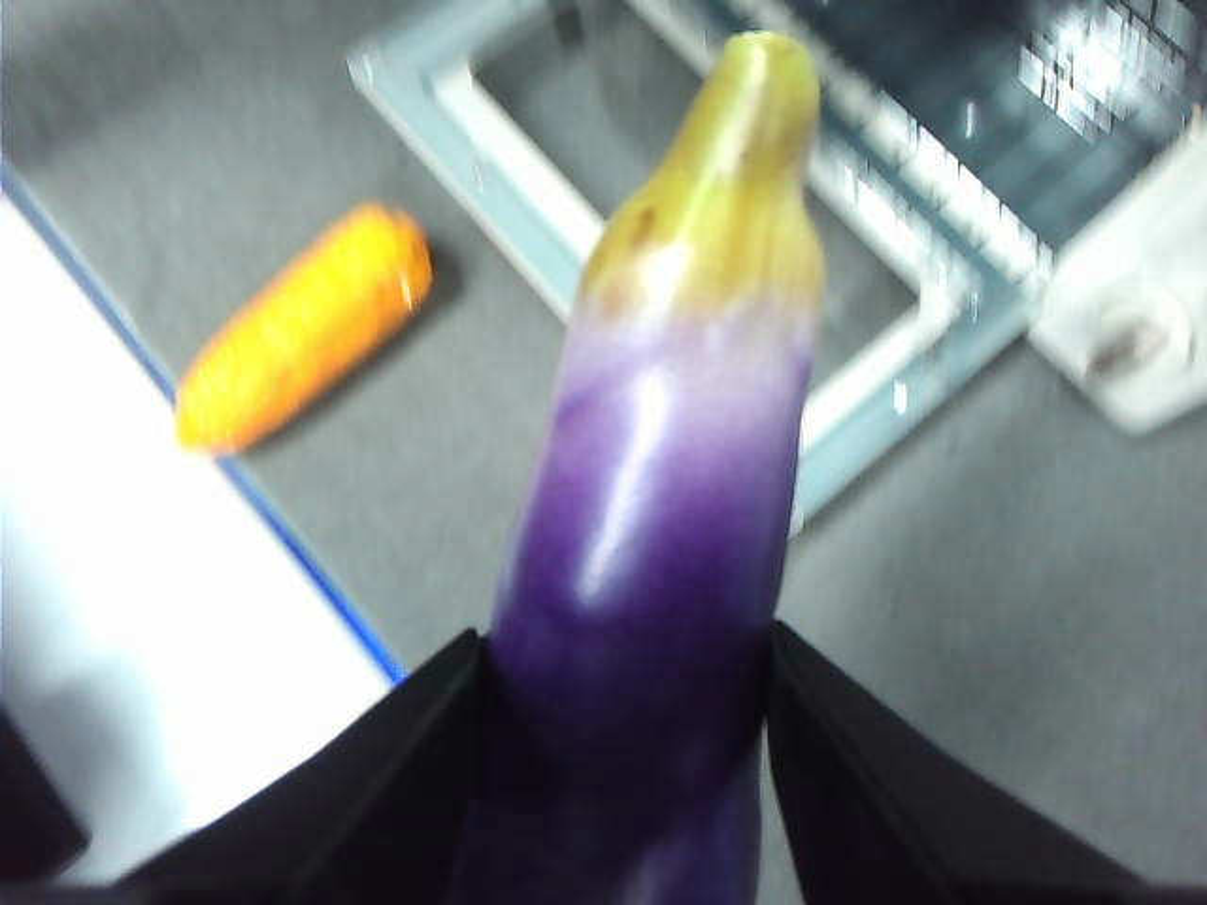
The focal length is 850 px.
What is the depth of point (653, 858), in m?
0.099
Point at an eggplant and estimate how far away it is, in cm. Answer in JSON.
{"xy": [617, 783], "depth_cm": 9.8}
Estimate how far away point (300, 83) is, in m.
0.442
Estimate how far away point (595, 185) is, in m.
0.432
